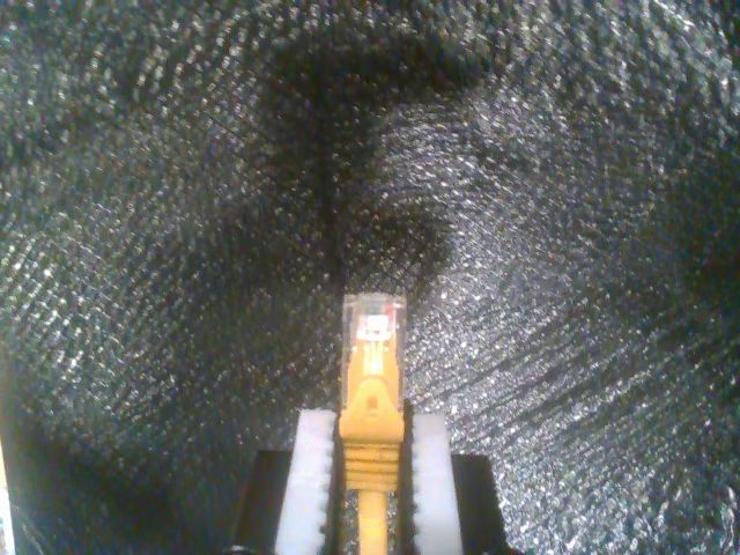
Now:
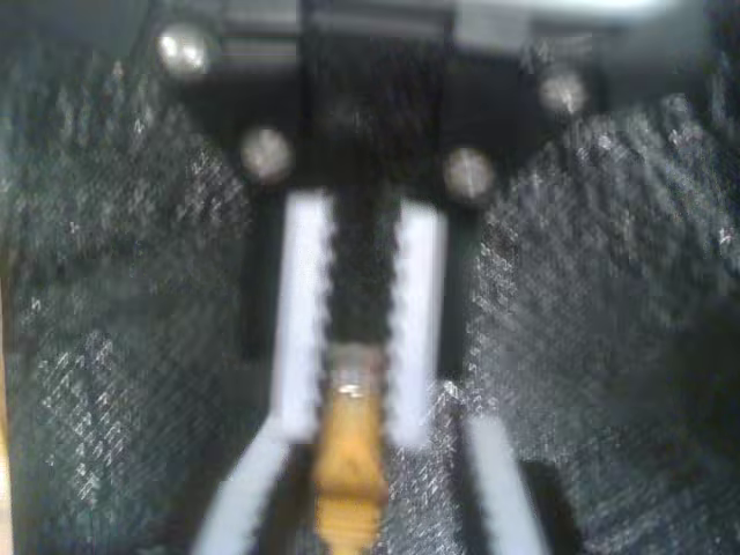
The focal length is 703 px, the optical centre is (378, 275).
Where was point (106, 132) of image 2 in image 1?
out of view
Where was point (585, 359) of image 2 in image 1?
[577, 217]
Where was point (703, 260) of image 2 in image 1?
[701, 104]
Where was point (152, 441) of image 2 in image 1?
[135, 323]
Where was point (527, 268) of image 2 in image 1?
[515, 125]
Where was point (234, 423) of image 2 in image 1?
[218, 302]
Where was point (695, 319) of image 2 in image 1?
[691, 170]
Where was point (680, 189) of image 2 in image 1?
[676, 29]
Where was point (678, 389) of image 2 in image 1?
[672, 243]
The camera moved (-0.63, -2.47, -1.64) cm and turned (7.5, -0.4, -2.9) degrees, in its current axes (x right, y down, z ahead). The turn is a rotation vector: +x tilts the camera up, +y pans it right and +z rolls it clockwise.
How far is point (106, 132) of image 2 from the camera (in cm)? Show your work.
In image 1: out of view, so can't triangulate
Estimated depth: about 44.9 cm
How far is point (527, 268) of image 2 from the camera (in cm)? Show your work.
In image 1: (515, 125)
Lens distortion: small
With the camera's turn undone = (515, 125) rotated by (-7.5, 0.4, 2.9) degrees = (523, 226)
Shift in y = 226 - 268 = -42 px
Pixels from centre = 226 - 275 = -49 px
Depth = (focal length * move down - pixels from centre * move ahead) / shift = (703 * (-2.47) - (-49) * (-1.64)) / (-42) = (-1736.41 - 80.36) / (-42) = -1816.77 / (-42) = 43.3 cm
